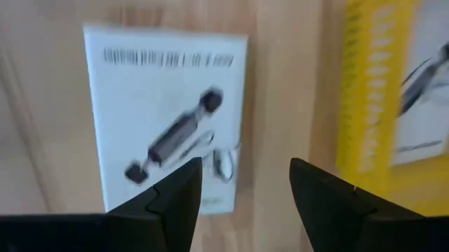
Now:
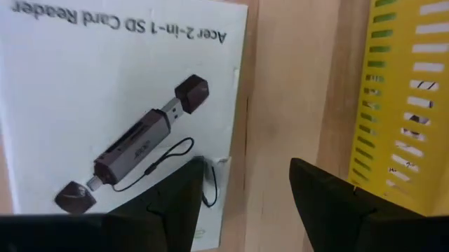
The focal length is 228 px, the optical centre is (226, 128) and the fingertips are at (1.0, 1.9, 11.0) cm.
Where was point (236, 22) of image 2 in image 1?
[239, 48]
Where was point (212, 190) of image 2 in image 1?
[229, 168]
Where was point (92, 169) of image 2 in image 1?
[147, 153]
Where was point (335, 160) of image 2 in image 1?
[326, 143]
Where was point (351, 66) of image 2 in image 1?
[334, 62]
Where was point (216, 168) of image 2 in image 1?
[231, 152]
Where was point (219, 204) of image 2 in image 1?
[233, 180]
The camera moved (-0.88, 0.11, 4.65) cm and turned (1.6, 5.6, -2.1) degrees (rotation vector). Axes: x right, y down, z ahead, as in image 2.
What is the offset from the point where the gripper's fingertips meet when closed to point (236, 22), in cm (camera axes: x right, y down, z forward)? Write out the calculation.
Same point in image 1: (239, 48)
Lens distortion: small
With the camera's turn undone = (239, 48) rotated by (-1.6, -5.6, 2.1) degrees = (219, 55)
Disparity in y = 55 - 22 = 33 px
Pixels from centre = 55 - 128 = -73 px
Depth = (focal length × move down - pixels from centre × move ahead) / disparity = (228 × 0.11 - (-73) × 4.65) / 33 = (25.08 - (-339.45)) / 33 = 364.53 / 33 = 11.0 cm
Right of the camera = (x - centre x) × depth / focal length = (236 - 226) × 11.0 / 228 = 0.5 cm
Down from the camera = (y - centre y) × depth / focal length = (22 - 128) × 11.0 / 228 = -5.1 cm
From the fingertips = (right, down, depth) - fingertips = (0.5, -5.1, 11.0) - (1.0, 1.9, 11.0) = (-0.5, -7.0, 0.0) cm
Between the fingers? no
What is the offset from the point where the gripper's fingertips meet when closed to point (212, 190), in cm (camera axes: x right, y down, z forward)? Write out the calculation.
Same point in image 1: (229, 168)
Lens distortion: small
With the camera's turn undone = (229, 168) rotated by (-1.6, -5.6, 2.1) degrees = (205, 174)
Disparity in y = 174 - 190 = -16 px
Pixels from centre = 174 - 128 = 46 px
Depth = (focal length × move down - pixels from centre × move ahead) / disparity = (228 × 0.11 - 46 × 4.65) / (-16) = (25.08 - 213.9) / (-16) = -188.82 / (-16) = 11.8 cm
Right of the camera = (x - centre x) × depth / focal length = (212 - 226) × 11.8 / 228 = -0.7 cm
Down from the camera = (y - centre y) × depth / focal length = (190 - 128) × 11.8 / 228 = 3.2 cm
From the fingertips = (right, down, depth) - fingertips = (-0.7, 3.2, 11.8) - (1.0, 1.9, 11.0) = (-1.7, 1.3, 0.8) cm
Between the fingers? maybe
